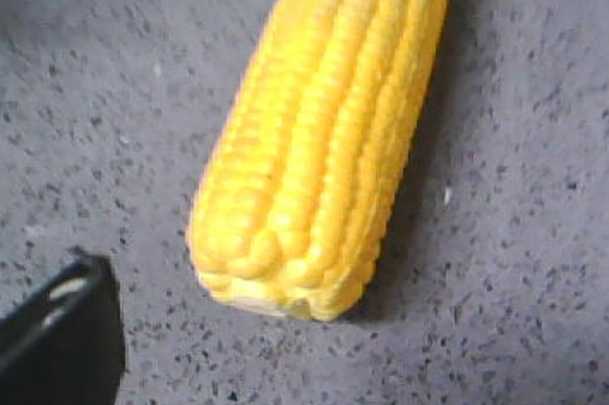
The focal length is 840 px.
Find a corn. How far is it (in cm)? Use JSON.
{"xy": [309, 155], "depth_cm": 20.0}
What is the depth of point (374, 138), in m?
0.21
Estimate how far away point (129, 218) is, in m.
0.25
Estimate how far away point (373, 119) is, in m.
0.21
